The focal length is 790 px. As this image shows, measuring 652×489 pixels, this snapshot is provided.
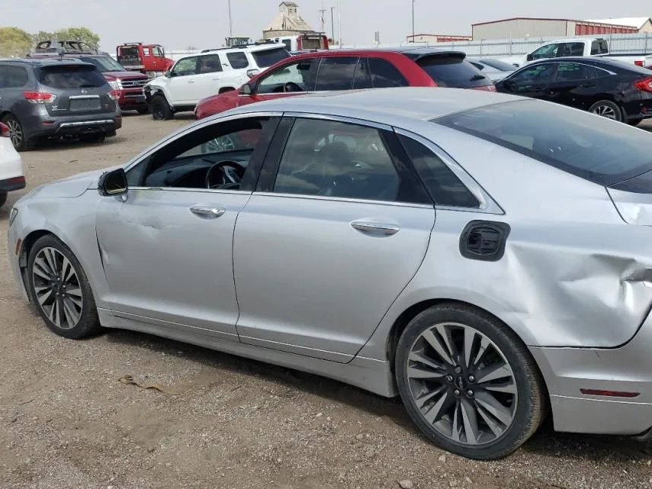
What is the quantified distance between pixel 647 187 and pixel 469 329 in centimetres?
94

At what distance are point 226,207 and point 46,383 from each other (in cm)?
160

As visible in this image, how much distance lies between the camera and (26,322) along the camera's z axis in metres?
5.90

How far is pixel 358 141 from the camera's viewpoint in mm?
3867

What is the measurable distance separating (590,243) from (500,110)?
4.02 feet

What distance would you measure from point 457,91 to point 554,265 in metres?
1.77

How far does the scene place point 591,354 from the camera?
2968 mm

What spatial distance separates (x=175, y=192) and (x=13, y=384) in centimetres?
151

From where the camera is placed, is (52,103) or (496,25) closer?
(52,103)

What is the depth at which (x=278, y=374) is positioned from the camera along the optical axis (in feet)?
15.1

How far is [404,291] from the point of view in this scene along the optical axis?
3464mm

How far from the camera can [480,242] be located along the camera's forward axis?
3246 millimetres

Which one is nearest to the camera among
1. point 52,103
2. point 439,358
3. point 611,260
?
point 611,260

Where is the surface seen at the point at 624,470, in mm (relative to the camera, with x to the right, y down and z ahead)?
(1284, 971, 3277)

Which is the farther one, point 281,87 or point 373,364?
point 281,87

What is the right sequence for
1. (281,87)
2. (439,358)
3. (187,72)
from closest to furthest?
(439,358) < (281,87) < (187,72)

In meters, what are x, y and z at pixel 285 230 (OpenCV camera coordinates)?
(-0.20, -0.07, 3.94)

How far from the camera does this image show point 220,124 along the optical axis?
4493mm

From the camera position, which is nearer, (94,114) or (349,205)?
(349,205)

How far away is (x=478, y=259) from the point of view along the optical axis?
3.23 meters

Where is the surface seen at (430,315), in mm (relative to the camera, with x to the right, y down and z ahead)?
(456, 309, 3412)

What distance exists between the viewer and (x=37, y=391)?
467 centimetres

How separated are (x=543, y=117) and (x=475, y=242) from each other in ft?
3.50
